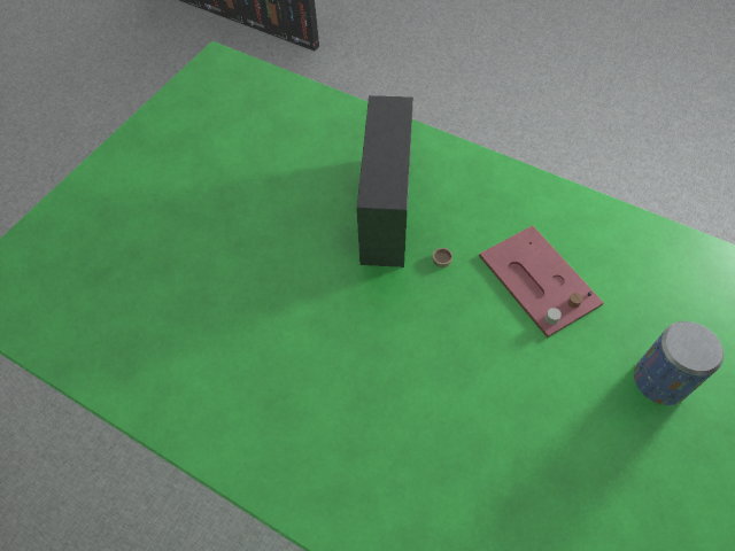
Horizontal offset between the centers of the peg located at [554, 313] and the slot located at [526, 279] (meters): 0.07
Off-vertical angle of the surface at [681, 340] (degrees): 90
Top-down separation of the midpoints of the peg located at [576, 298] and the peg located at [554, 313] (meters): 0.05
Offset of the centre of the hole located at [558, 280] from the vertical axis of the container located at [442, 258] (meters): 0.18
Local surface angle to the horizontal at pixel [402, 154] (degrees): 0
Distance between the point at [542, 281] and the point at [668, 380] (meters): 0.23
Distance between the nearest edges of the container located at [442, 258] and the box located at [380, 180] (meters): 0.04
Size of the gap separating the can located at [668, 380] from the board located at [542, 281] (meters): 0.09
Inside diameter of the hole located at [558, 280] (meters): 0.02
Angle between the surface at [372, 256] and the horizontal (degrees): 90
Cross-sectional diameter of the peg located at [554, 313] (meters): 0.02
